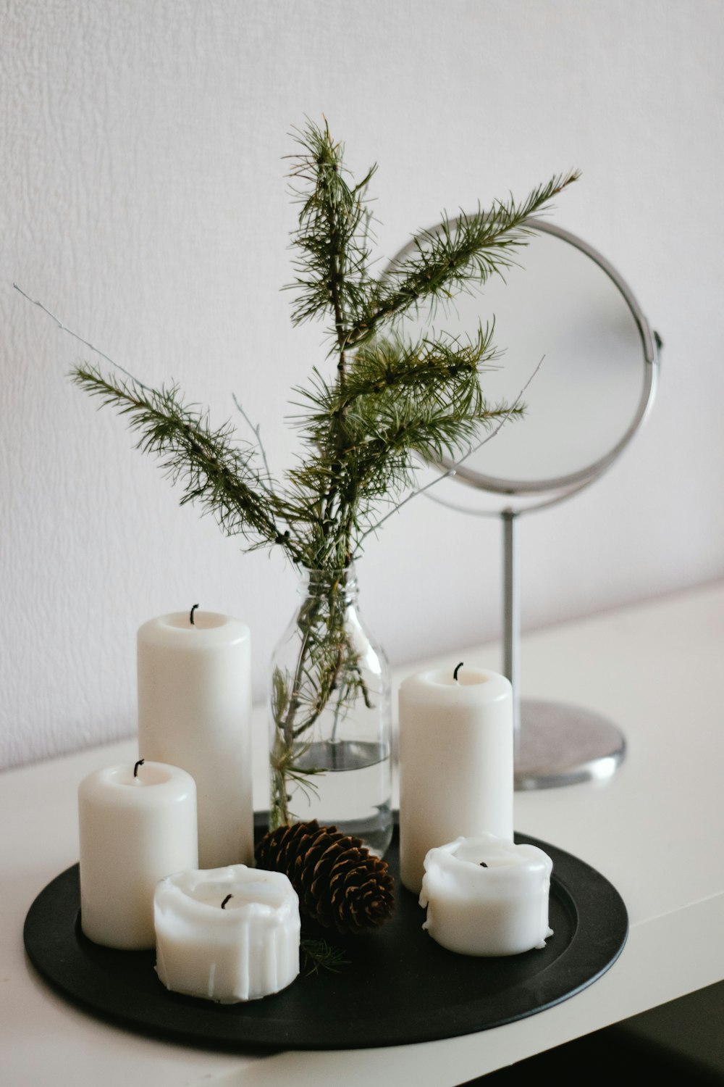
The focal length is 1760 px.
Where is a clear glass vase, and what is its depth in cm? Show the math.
Pixel: (330, 717)
Edge pixels: (321, 571), (341, 830)
Size in the image = sqrt((341 - 321)^2 + (830 - 571)^2) = 260 px
Physical size: about 14.6 cm
Depth = focal length * physical size / size in the image = 1760 * 14.6 / 260 = 98.8 cm
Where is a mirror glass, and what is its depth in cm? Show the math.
Pixel: (565, 380)
Edge pixels: (521, 509), (573, 237)
Size in the image = sqrt((573 - 521)^2 + (509 - 237)^2) = 277 px
Physical size: about 17.7 cm
Depth = focal length * physical size / size in the image = 1760 * 17.7 / 277 = 112.5 cm
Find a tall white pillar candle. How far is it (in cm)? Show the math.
Pixel: (203, 722)
Edge pixels: (179, 613), (232, 863)
Size in the image = sqrt((232 - 179)^2 + (863 - 613)^2) = 256 px
Physical size: about 13.8 cm
Depth = focal length * physical size / size in the image = 1760 * 13.8 / 256 = 94.9 cm
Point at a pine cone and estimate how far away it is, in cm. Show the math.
Pixel: (330, 875)
Edge pixels: (267, 833), (389, 914)
Size in the image = sqrt((389 - 267)^2 + (914 - 833)^2) = 146 px
Physical size: about 7.7 cm
Depth = focal length * physical size / size in the image = 1760 * 7.7 / 146 = 92.8 cm
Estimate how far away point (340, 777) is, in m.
0.989
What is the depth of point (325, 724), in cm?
98.9
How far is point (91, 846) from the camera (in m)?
0.891
